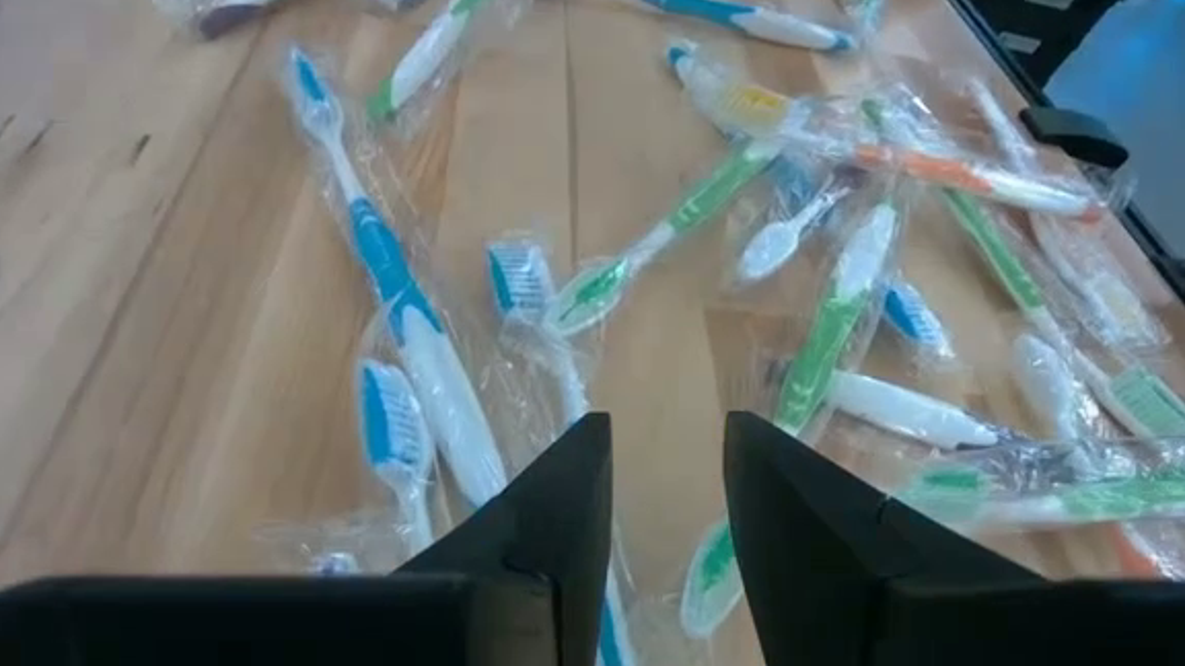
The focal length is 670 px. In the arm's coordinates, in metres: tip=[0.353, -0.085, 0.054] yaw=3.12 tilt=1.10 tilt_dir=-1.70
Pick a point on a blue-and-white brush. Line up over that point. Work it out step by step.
Blue-and-white brush: at (396, 309)
Spot straight below the gripper: (603, 586)
Gap right in the image ≈ -0.060 m
Gap up in the image ≈ 0.065 m
Image right, in the arm's axes = (cos(yaw), sin(yaw)) = (cos(3.12), sin(3.12)) = (-1.000, 0.022)
Image up, in the arm's axes = (-sin(yaw), cos(yaw)) = (-0.022, -1.000)
Move = gap right × image right + gap up × image up = -0.060 × (-1.000, 0.022) + 0.065 × (-0.022, -1.000) = (0.059, -0.066) m
Target = tip + move = (0.353, -0.085) + (0.059, -0.066) = (0.412, -0.151) m
Length of the move = √(0.059² + (-0.066)²) = 0.089 m
Lined up already (within 0.02 m)? 0.089 ≥ 0.02, so no
